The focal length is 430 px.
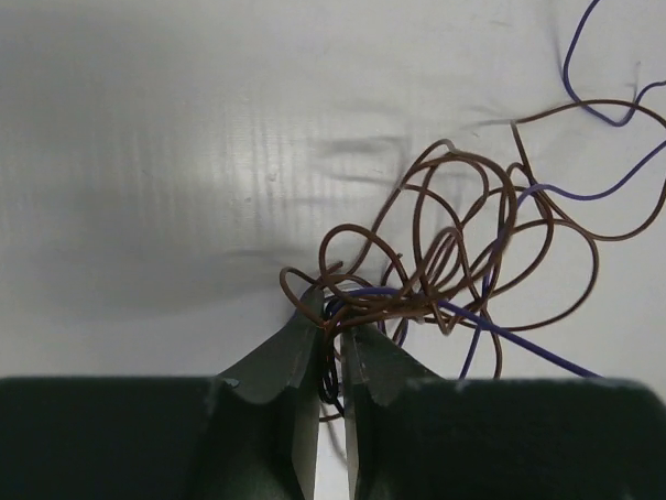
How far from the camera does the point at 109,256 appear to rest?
132mm

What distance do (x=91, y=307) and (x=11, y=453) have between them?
0.386ft

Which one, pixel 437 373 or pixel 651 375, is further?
pixel 651 375

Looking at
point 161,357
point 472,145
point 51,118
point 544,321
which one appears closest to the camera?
point 51,118

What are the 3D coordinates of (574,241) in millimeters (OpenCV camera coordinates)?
(118, -4, 210)

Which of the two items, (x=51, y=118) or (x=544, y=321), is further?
(x=544, y=321)

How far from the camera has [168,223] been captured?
13.7 cm

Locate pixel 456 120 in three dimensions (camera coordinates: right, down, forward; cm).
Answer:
(4.8, -5.2, 17.1)

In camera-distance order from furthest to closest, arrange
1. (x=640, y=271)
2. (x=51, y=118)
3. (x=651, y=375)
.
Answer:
(x=651, y=375), (x=640, y=271), (x=51, y=118)

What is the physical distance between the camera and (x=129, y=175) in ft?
0.426

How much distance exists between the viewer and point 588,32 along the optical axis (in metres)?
0.188

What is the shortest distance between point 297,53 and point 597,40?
0.142 metres

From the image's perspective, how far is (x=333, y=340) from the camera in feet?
0.381

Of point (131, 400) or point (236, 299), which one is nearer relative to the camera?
point (131, 400)

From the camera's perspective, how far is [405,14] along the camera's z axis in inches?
6.09

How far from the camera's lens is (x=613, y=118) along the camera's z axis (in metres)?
0.204

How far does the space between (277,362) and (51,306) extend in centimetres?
8.8

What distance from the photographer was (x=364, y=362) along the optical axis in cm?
8.5

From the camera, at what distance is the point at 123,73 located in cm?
12.4

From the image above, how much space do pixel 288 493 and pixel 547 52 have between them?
0.638 feet

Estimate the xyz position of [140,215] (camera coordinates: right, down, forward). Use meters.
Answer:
(-0.062, -0.011, 0.133)

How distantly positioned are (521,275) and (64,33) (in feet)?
0.638

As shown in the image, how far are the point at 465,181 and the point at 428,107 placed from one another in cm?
3.4
